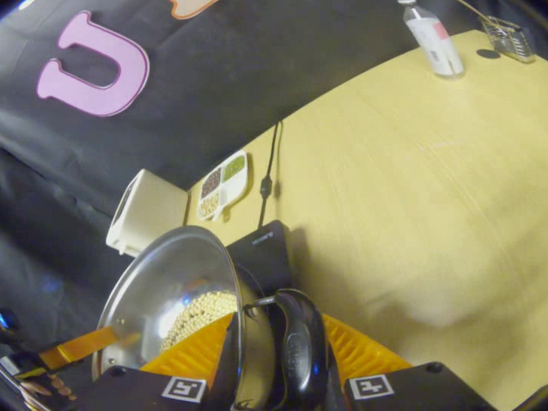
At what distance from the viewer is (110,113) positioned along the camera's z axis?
47.1 cm

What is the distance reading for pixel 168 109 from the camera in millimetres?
494

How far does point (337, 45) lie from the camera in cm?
40.0

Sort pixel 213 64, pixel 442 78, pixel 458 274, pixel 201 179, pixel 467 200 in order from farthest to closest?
pixel 201 179 → pixel 213 64 → pixel 442 78 → pixel 467 200 → pixel 458 274

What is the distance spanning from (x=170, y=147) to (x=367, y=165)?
488 mm

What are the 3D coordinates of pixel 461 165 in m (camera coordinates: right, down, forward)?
(0.215, -0.055, 0.216)

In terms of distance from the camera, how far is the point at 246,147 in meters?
0.583

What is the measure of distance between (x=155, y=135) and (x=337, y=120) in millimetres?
438

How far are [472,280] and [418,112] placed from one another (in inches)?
11.04

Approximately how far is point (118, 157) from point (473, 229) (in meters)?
0.767

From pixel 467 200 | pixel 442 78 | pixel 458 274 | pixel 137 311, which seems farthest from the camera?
pixel 442 78

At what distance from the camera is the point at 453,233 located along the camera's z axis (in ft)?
0.624

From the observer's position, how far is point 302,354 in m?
0.085

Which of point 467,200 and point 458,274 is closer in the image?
point 458,274

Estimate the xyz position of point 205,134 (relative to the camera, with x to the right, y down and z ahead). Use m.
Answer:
(-0.167, -0.200, 0.559)

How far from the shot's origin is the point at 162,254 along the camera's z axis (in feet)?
0.854

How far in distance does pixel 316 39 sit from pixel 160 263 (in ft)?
1.769

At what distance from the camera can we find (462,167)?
214 mm

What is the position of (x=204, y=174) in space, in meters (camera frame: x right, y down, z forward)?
(-0.192, -0.099, 0.647)

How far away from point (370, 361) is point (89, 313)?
0.838 metres

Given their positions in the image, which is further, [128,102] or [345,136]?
[128,102]

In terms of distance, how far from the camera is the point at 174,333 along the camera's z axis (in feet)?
0.759

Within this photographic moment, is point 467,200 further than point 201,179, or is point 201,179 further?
point 201,179
